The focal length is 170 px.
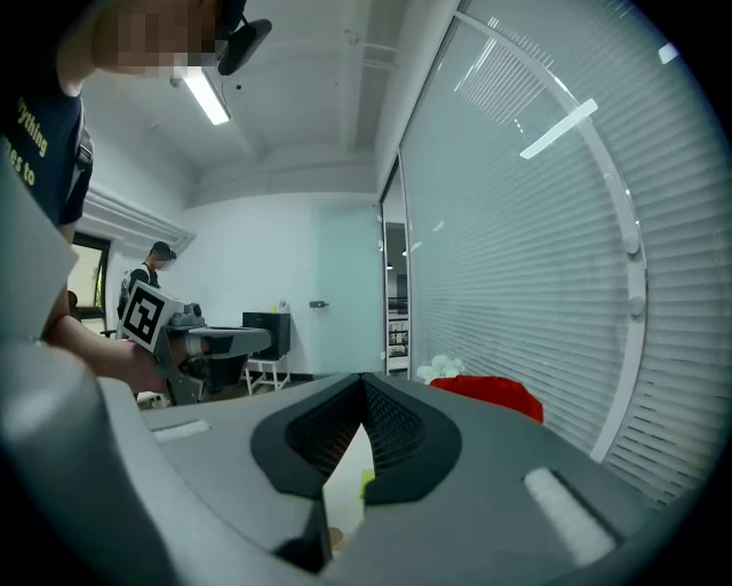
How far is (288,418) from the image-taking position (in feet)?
0.179

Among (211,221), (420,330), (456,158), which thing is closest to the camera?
(456,158)

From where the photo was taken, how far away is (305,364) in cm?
197.1

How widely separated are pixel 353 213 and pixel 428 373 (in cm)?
201.3

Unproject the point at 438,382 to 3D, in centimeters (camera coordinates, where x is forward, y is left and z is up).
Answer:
(26.7, -12.5, -16.2)

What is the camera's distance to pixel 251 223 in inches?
75.30

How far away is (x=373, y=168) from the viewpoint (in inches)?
84.38

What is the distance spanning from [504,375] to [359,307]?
171.1cm

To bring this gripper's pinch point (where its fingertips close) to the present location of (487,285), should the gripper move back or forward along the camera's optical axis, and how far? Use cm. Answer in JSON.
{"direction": "forward", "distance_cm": 38.8}

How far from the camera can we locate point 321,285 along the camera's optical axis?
1997mm

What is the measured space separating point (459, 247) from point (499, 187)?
10.90 inches

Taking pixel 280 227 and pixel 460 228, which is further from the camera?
pixel 280 227

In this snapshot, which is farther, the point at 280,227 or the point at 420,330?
the point at 280,227

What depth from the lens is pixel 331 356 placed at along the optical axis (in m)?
2.000

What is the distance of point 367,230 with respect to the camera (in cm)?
205.7

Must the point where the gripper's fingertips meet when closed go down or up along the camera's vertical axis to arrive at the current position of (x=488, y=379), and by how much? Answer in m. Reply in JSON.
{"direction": "down", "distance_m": 0.108}

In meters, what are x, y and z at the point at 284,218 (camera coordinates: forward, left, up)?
(1.961, 1.038, 0.905)

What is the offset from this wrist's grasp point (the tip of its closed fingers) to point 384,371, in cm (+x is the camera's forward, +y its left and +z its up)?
(195.9, -23.7, -98.4)

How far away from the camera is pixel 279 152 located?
2.005 meters

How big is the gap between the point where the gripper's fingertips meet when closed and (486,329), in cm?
56.7

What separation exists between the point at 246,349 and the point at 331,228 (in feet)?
6.657

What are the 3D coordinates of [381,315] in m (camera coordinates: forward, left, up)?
(2.069, -0.178, -0.309)

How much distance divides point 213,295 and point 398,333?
2.620 meters

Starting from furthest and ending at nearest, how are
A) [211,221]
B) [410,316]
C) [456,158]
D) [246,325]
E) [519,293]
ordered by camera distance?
[211,221] → [246,325] → [410,316] → [456,158] → [519,293]

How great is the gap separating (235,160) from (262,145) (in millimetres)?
529

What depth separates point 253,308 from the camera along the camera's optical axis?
191.1cm

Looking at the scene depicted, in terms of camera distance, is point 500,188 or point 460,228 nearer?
point 500,188
